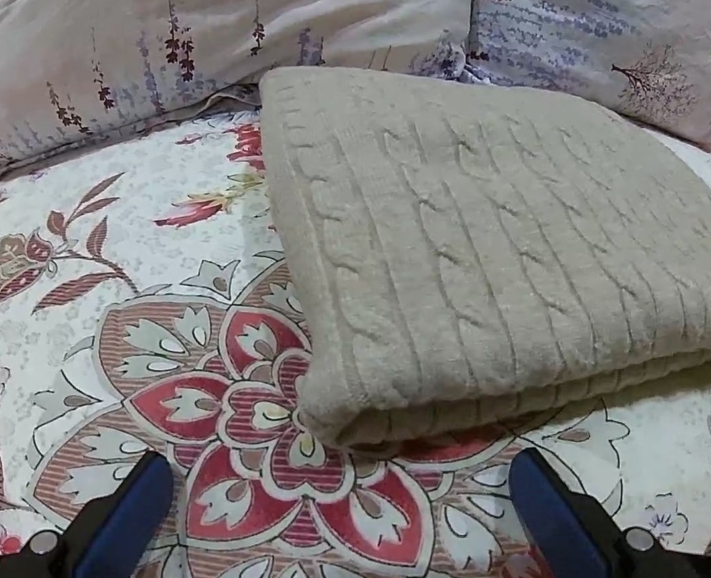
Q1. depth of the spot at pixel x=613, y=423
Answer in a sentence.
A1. The camera is 11.1 centimetres from the spot at pixel x=613, y=423.

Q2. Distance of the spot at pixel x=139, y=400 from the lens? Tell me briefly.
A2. Maybe 11.5 centimetres.

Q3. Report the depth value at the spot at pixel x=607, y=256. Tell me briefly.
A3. Depth: 11.5 centimetres.

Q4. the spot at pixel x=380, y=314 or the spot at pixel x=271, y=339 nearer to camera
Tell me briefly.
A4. Should be the spot at pixel x=380, y=314.

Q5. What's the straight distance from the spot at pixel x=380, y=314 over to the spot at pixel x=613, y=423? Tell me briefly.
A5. Approximately 9.0 centimetres.

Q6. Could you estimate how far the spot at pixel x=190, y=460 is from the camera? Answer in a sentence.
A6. It's 10.3 centimetres away.

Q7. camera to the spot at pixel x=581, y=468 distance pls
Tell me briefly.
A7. Looks like 10.1 centimetres.

